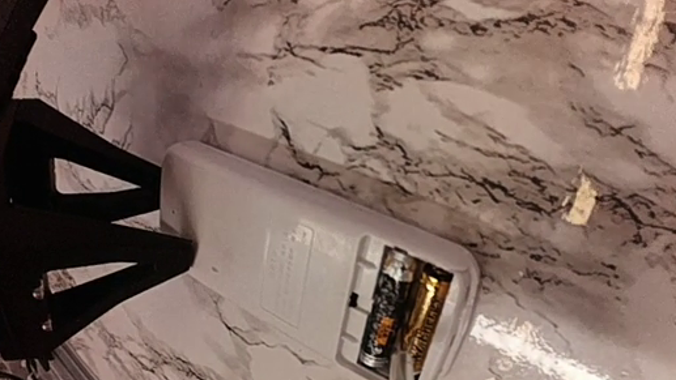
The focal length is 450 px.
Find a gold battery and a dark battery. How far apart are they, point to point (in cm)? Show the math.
Gold battery: at (434, 281), depth ≈ 12.7 cm
Dark battery: at (396, 273), depth ≈ 13.0 cm
Offset in the image plane ≈ 1.1 cm
Depth offset = 13.0 − 12.7 = 0.3 cm
Straight-line distance = √(offset in the image plane² + depth offset²) = √(1.1² + 0.3²) = 1.1 cm
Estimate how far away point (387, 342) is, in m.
0.14
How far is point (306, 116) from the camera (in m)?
0.15
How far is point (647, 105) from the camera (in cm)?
10.0
